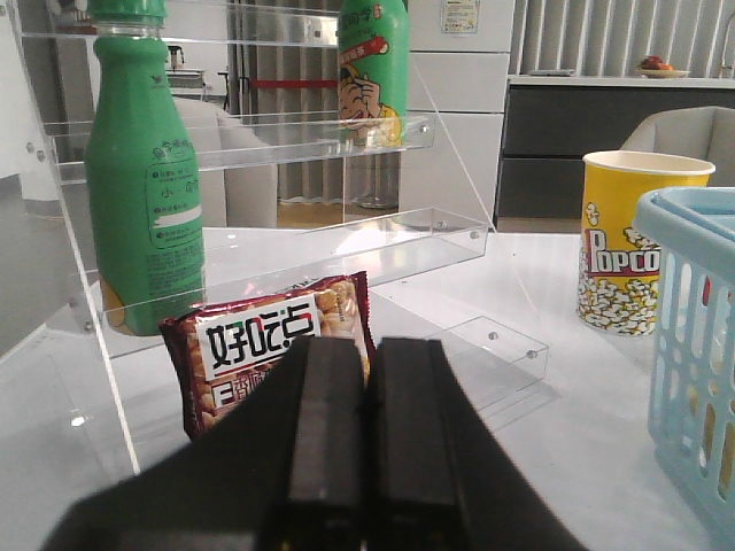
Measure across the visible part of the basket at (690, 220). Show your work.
True size ≈ 20.7 cm
Opposite edges: (684, 187), (684, 496)
Apparent size = 496 - 187 = 309 px
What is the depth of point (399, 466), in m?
0.07
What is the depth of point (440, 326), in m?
0.61
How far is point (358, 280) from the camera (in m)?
0.40
